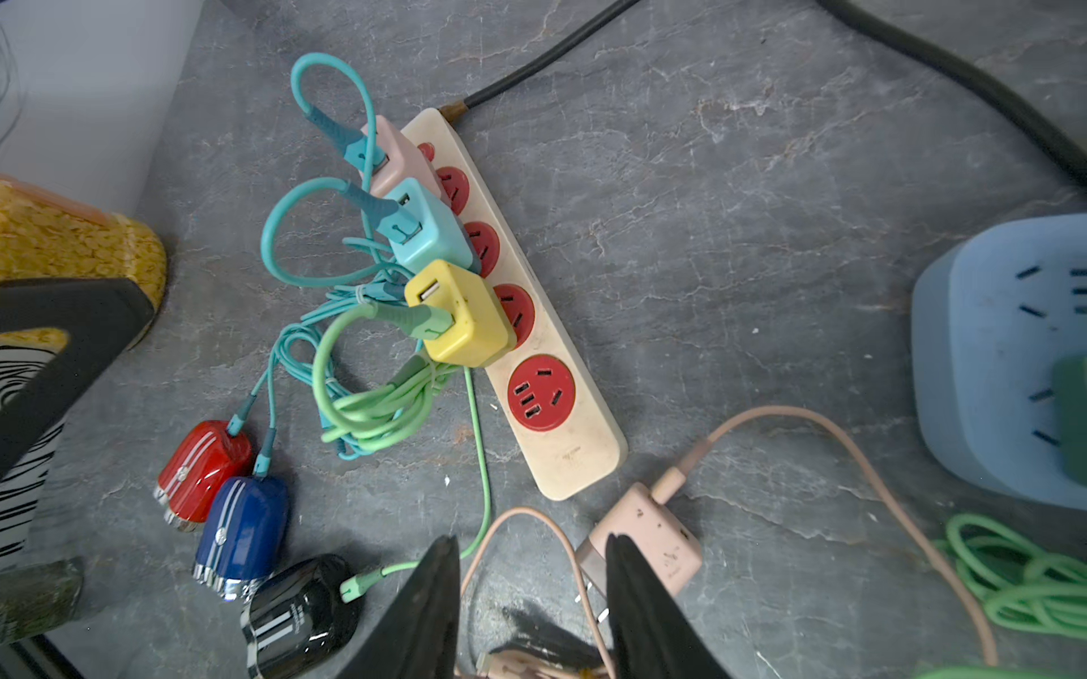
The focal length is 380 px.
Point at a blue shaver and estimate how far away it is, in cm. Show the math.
Location: (245, 528)
Edges: (203, 527), (280, 546)
Span in the image = √((280 − 203)² + (546 − 527)²) = 79 px
Physical span ≈ 5.2 cm
Distance from the camera = focal length × physical span ÷ span in the image = 380 × 5.2 ÷ 79 = 25.0 cm
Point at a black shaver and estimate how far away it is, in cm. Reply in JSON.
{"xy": [300, 610], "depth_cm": 22.4}
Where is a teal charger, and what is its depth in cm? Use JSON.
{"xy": [432, 235], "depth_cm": 17.6}
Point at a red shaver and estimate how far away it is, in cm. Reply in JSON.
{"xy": [204, 465], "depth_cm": 27.6}
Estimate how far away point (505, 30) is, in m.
0.288
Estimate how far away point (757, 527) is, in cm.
18.0
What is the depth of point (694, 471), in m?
0.193
